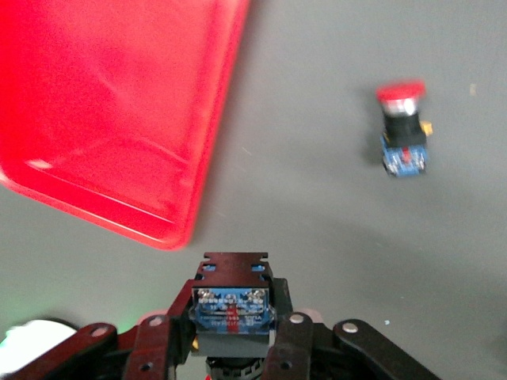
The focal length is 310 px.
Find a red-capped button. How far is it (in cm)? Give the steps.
Pixel: (414, 89)
Opposite edges: (376, 93), (425, 88)
Span in pixels = √((425 − 376)² + (93 − 88)²) = 49 px
True span ≈ 4.1 cm
Distance = focal length × true span ÷ span in pixels = 310 × 4.1 ÷ 49 = 25.9 cm
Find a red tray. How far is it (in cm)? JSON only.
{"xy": [113, 85], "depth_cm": 32.1}
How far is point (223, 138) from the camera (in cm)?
32.0
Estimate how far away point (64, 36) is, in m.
0.311
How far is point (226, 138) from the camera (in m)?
0.319
